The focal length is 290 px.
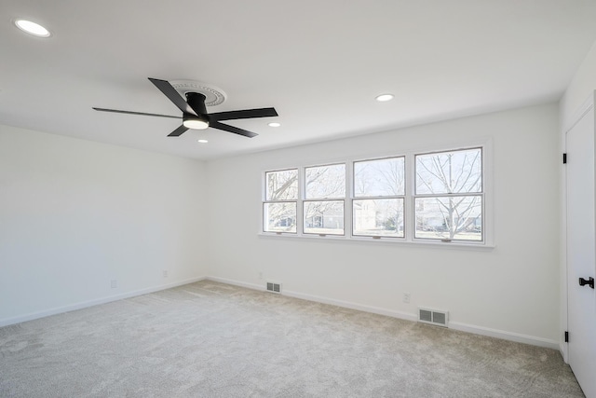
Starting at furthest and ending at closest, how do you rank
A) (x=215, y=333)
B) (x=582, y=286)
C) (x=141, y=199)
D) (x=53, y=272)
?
(x=141, y=199)
(x=53, y=272)
(x=215, y=333)
(x=582, y=286)

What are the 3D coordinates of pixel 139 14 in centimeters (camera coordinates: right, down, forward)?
(-88, -103, 161)

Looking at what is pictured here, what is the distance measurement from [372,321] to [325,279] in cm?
98

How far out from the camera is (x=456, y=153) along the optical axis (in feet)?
11.7

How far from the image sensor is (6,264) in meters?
3.68

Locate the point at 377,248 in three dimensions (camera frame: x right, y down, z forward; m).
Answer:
(1.10, 0.68, 4.01)

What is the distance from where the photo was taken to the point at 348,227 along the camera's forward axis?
430 cm

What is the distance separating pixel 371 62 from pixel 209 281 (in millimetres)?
5123

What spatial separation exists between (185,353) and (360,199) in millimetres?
2888

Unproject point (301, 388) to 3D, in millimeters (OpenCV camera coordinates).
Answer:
(26, 1510, 2318)

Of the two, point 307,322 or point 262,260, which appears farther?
point 262,260

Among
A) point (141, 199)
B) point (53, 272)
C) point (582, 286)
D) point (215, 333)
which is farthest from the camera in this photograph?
point (141, 199)

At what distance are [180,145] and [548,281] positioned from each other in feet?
16.9

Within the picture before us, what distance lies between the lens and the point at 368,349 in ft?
9.70

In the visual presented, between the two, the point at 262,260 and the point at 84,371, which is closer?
the point at 84,371

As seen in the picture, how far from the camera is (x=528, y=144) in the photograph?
308 cm

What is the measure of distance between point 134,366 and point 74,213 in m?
2.78

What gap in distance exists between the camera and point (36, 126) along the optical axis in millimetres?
3717

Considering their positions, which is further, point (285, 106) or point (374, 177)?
point (374, 177)

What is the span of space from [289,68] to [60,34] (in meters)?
1.47

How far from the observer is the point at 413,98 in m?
2.83

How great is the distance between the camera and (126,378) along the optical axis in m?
2.45

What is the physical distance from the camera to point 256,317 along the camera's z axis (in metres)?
3.86
